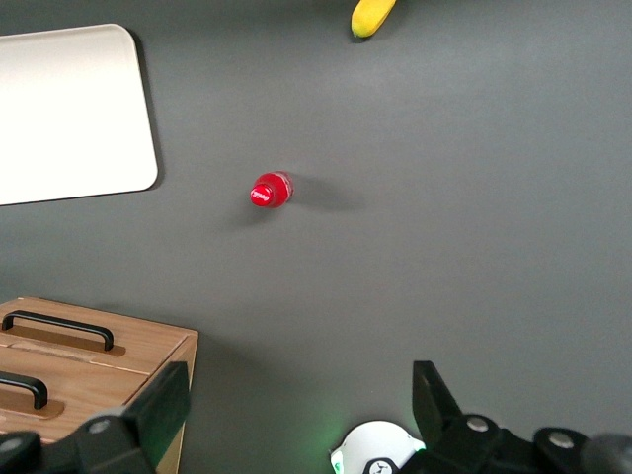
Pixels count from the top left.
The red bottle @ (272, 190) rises 6.2 inches from the table.
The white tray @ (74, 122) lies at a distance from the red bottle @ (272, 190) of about 15.2 inches.
